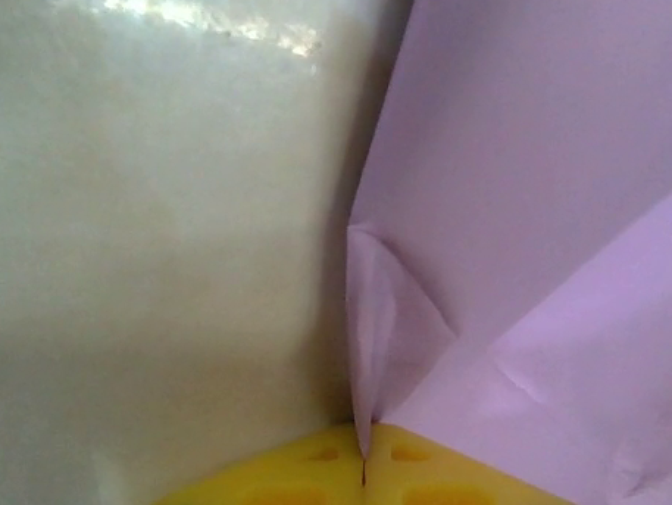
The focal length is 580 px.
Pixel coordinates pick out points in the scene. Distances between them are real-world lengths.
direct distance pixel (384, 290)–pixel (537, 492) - 3.1cm
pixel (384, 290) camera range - 7.9cm
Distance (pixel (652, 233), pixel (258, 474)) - 8.7cm
